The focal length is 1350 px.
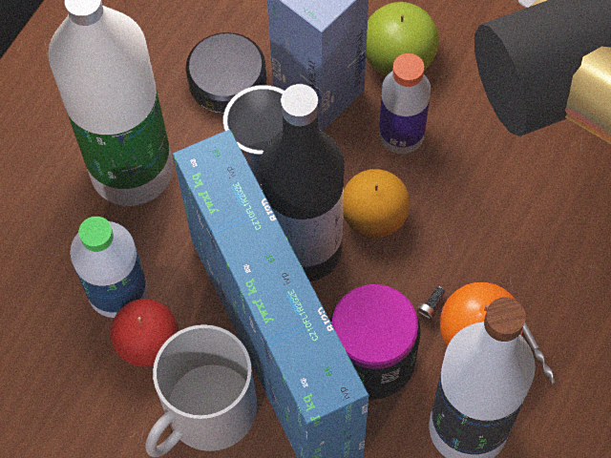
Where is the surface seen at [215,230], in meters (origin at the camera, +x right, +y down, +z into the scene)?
(-0.078, 0.001, 1.173)

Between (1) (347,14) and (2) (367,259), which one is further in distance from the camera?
(2) (367,259)

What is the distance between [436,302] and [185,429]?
284 mm

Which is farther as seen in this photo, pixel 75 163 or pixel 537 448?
pixel 75 163

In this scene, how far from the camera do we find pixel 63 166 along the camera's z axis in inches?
56.11

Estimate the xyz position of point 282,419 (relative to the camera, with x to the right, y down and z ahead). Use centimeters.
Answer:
(-2.2, 17.9, 127.4)

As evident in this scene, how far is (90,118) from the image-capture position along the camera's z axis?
1.239 metres

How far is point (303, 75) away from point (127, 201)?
0.732 ft

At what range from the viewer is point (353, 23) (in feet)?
4.295

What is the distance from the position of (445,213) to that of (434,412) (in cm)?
24.4

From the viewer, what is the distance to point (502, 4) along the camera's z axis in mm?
1501

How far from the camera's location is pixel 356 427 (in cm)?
118.2

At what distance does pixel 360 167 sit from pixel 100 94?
1.085 ft

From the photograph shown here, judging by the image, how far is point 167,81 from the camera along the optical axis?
4.810 feet

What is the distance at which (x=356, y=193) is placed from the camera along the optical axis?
134.1cm

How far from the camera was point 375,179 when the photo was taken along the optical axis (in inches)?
52.87

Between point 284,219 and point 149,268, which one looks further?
point 149,268

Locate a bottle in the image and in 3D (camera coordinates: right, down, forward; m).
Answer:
(305, 183), at (0.000, -0.040, 1.183)
